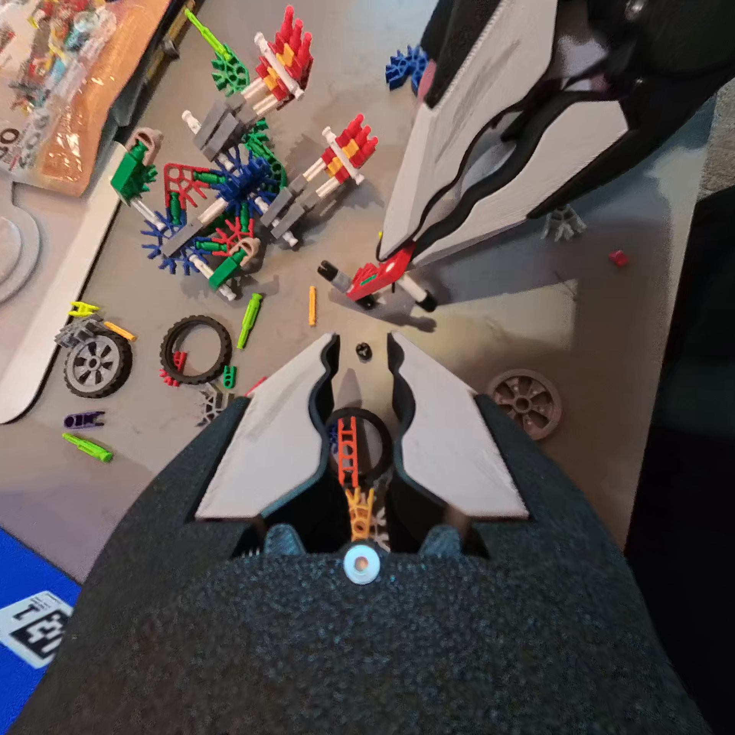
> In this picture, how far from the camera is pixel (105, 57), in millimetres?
235 millimetres
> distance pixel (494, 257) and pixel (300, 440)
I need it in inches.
6.6 inches
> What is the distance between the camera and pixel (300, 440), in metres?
0.079 metres
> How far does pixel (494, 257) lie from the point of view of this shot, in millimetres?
188 millimetres
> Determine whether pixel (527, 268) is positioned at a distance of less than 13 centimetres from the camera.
no
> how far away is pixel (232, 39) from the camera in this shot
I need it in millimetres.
250 millimetres
